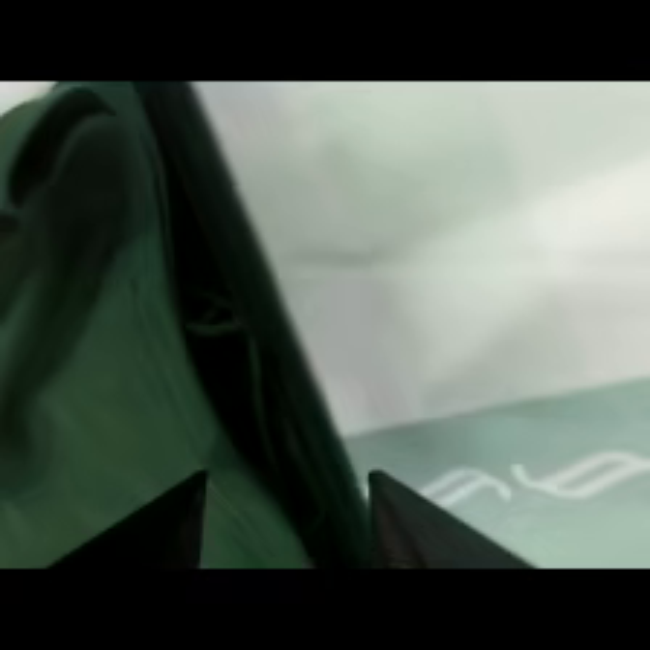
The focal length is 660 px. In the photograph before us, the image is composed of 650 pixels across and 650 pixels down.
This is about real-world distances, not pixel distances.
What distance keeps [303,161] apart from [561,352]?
82mm

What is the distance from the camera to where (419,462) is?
189 mm

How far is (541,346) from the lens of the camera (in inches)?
6.15

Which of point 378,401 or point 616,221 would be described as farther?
point 378,401

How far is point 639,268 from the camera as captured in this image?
138 mm

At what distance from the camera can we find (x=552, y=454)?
0.164 m

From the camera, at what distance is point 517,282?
15.4 centimetres

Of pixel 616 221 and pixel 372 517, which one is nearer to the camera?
pixel 616 221

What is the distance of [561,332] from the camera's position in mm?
152

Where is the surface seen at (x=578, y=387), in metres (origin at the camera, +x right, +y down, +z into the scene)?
(0.069, 0.006, 0.154)

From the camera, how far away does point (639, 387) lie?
146 mm

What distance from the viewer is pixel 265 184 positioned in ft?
0.616

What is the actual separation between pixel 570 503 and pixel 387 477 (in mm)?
47

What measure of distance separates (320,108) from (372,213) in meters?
0.030

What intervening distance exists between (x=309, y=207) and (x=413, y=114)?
3.8 centimetres

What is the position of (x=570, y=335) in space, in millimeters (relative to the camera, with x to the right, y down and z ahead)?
(65, -6, 151)

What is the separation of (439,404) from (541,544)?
0.144ft

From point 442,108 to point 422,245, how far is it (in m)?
0.032

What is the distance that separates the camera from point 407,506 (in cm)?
16.6

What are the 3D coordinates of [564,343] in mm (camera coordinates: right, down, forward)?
(65, -4, 153)
